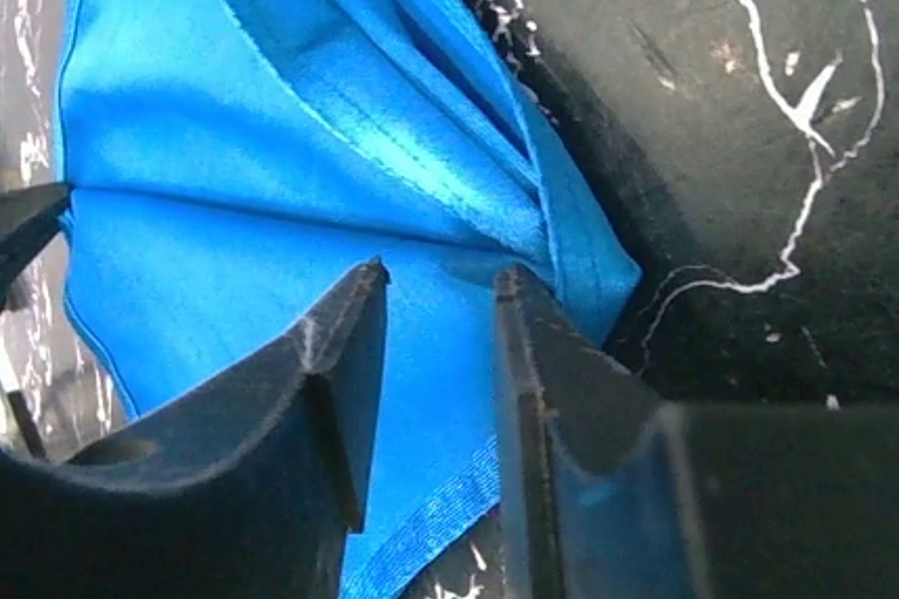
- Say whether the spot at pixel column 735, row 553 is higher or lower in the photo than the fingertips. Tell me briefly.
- The spot at pixel column 735, row 553 is lower in the photo.
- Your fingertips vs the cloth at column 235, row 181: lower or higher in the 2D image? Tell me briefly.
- In the 2D image, the fingertips appear lower than the cloth at column 235, row 181.
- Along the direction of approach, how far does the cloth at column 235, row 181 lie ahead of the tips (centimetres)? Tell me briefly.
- 6.8 cm from the fingertips.
